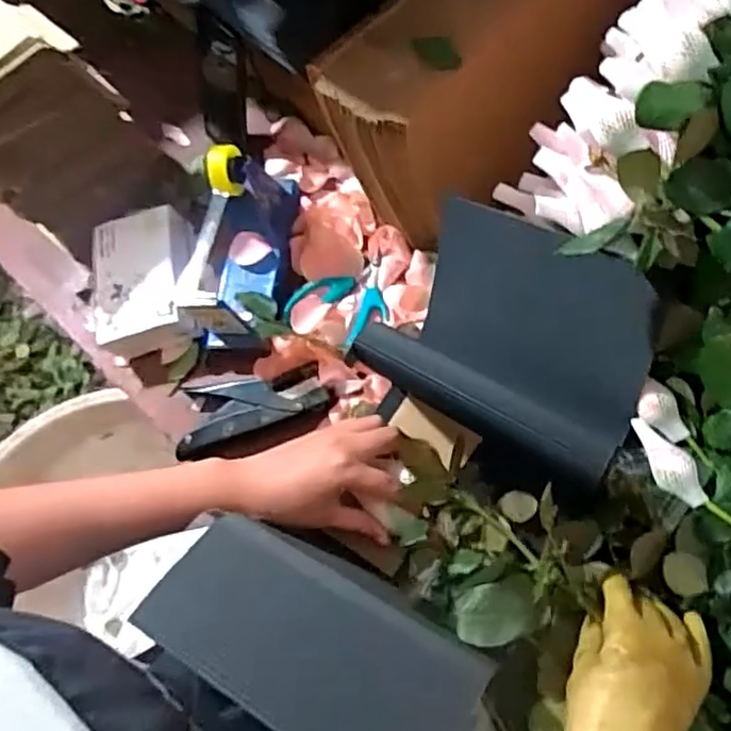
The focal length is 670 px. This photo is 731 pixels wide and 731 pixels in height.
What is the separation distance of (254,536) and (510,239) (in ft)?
0.985

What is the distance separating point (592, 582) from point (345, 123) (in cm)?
45.3

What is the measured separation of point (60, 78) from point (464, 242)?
424 mm

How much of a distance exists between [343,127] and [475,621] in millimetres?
436

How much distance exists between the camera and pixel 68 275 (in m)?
0.882

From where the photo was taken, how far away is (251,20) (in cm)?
69.0

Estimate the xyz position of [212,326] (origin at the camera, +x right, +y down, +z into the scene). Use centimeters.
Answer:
(-14.0, -4.2, 72.4)

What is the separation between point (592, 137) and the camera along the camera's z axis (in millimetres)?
478

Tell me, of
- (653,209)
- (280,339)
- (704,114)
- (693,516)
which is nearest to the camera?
(704,114)

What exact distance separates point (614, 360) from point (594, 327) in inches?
1.28

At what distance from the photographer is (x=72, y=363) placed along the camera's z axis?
1.896m

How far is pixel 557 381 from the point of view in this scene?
553 mm

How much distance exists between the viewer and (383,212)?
2.425 ft

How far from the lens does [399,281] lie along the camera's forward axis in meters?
0.734

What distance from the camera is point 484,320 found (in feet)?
1.870

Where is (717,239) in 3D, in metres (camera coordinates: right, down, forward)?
(0.250, -0.089, 0.425)

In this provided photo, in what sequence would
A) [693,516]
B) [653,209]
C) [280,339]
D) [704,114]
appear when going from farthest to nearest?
[280,339], [693,516], [653,209], [704,114]

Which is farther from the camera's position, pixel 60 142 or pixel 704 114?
pixel 60 142

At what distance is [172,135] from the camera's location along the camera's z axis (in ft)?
2.936

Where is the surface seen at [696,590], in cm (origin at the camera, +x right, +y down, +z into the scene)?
(26.3, 17.8, 48.8)

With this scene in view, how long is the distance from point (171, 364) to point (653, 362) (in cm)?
50.7

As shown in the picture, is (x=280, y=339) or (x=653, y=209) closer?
(x=653, y=209)
